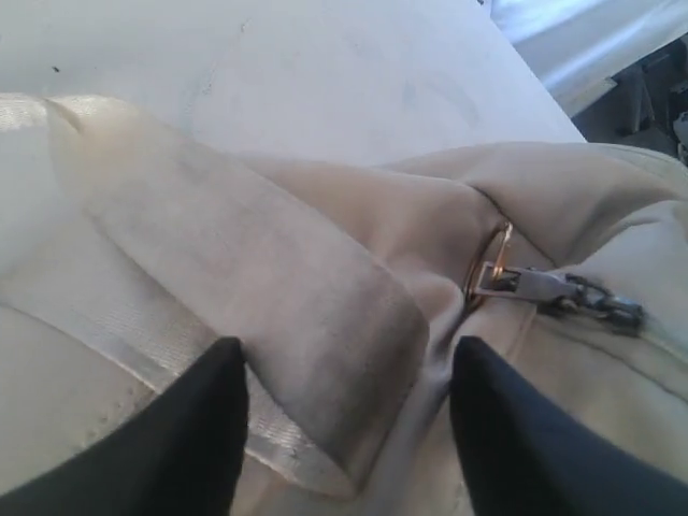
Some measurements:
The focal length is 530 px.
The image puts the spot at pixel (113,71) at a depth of 252 millimeters.
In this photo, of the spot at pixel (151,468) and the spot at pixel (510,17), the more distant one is the spot at pixel (510,17).
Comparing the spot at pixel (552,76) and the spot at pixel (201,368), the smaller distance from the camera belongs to the spot at pixel (201,368).
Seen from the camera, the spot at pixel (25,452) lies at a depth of 170 millimeters.
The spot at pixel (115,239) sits 207 millimeters from the camera.
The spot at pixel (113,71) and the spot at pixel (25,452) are 168 millimeters apart.
